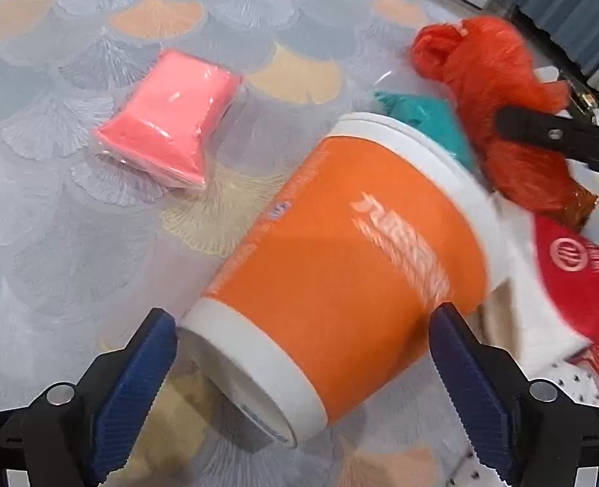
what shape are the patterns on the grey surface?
overlapping scallops, like fish scales

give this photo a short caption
gripper reaching around a paper cup

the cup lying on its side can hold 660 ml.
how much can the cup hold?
660 ml

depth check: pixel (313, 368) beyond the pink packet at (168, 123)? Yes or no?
no

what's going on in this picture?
a gripper has its two jaws on either side of an orange and white cup lying on a scallop-patterned surface, with a pink packet and some other colourful items nearby.

